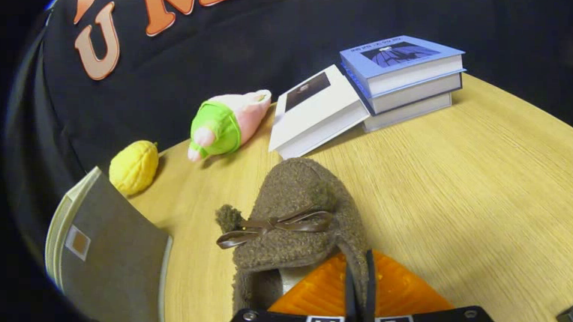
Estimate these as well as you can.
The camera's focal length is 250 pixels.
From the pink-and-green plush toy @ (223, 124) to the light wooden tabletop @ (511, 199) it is 44.4 cm.
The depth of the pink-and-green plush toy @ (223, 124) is 43.2 cm.
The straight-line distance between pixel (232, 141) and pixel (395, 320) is 43.3 cm.
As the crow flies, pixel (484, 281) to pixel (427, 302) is 11.6 cm.
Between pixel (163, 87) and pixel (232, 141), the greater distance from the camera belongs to pixel (163, 87).
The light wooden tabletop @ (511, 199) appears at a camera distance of 16.4 cm.
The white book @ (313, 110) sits 38.5 cm from the camera.
